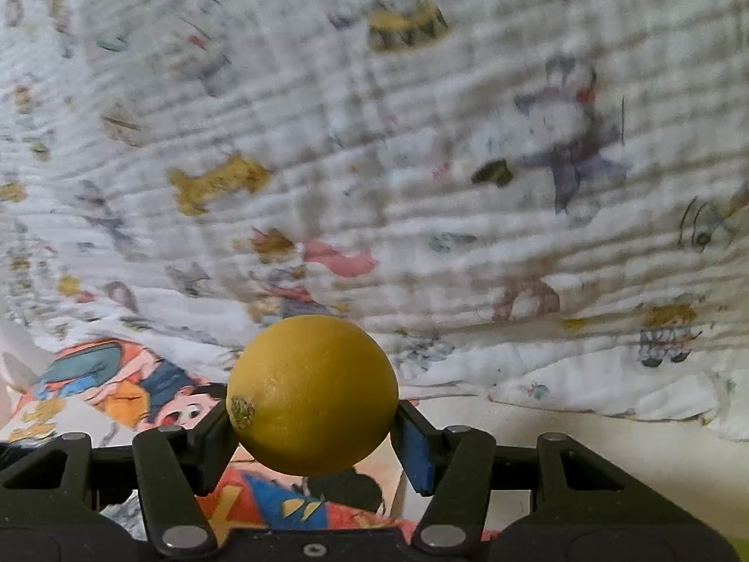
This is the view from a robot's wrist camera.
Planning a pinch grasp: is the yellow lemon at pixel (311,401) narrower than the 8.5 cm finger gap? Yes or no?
yes
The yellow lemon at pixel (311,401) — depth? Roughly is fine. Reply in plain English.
Along the camera's viewing axis, the yellow lemon at pixel (311,401) is 12 cm out.
